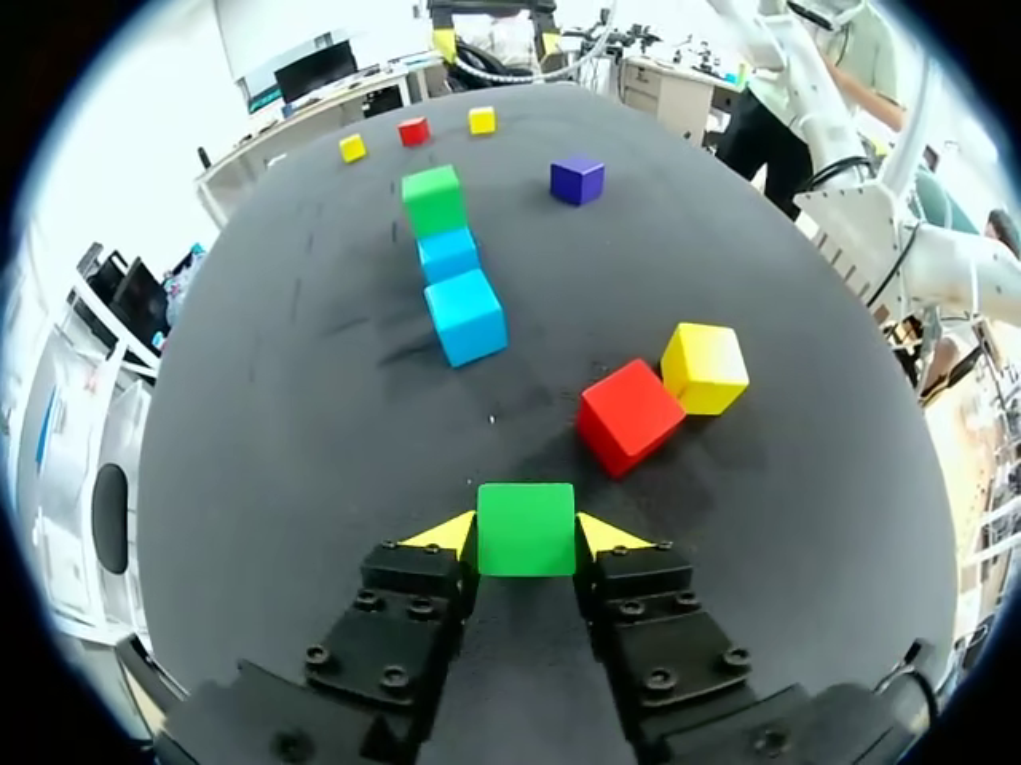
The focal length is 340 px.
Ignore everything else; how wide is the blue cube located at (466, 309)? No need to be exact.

Approx. 0.03 m.

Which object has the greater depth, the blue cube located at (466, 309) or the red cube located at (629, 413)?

The blue cube.

